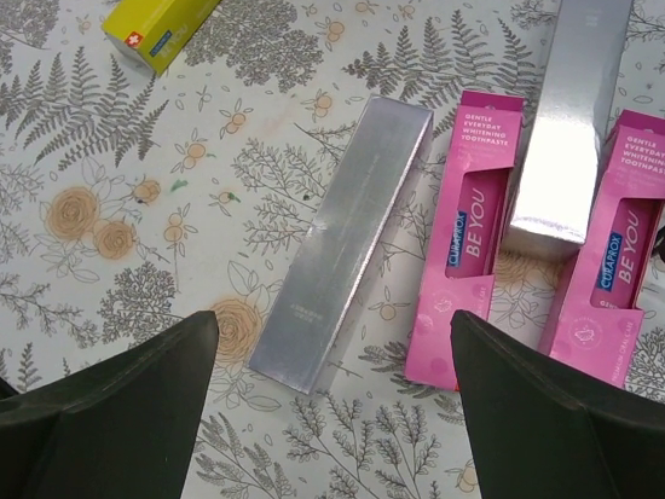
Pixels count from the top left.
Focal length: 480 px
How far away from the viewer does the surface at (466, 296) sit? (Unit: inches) I'd say 9.6 in.
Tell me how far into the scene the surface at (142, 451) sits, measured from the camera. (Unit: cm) 9.3 cm from the camera.
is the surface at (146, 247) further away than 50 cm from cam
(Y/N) N
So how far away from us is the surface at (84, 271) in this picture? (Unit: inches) I'd say 12.6 in.
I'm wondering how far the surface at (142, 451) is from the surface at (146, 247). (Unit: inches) About 9.6 in, straight-line.
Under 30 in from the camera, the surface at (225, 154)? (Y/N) Y
